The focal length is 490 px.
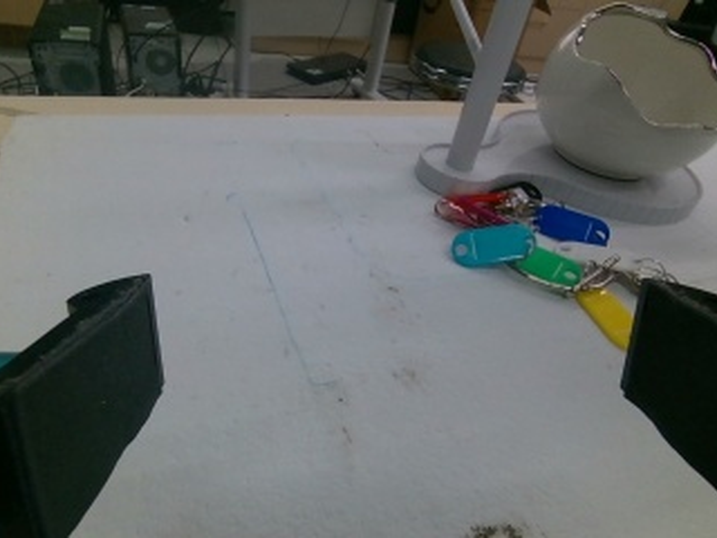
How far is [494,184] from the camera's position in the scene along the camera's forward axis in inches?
13.69

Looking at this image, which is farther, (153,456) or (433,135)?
(433,135)

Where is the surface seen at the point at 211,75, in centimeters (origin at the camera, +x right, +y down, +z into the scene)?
(-60.7, -80.2, 198.7)

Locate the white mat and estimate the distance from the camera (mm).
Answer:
[205,279], 238 mm

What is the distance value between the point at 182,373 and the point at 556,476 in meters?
0.154

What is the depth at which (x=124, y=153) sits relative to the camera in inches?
12.23

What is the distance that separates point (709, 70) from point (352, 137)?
276 millimetres

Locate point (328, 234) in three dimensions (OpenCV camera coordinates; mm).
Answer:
(-18, -20, 284)

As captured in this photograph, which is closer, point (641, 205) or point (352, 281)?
point (352, 281)

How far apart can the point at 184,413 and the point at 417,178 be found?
9.29 inches

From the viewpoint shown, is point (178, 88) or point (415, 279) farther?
point (178, 88)

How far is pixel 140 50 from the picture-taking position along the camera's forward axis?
1428 millimetres

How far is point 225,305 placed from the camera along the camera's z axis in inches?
8.94

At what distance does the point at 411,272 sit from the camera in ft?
0.889

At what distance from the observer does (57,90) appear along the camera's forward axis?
1.278m

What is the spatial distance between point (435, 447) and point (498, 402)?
3.9cm

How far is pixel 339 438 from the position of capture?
0.611 ft

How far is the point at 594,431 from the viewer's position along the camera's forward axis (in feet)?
0.691
